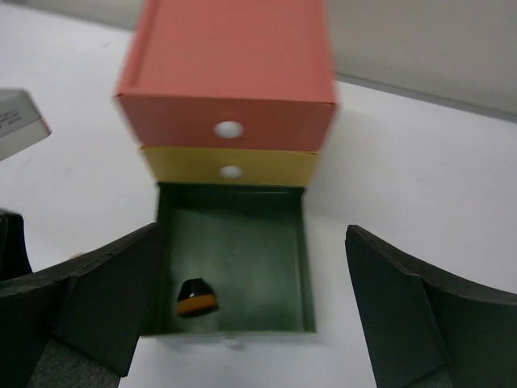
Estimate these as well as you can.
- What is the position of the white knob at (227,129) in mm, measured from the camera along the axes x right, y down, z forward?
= (-35, -57, 290)
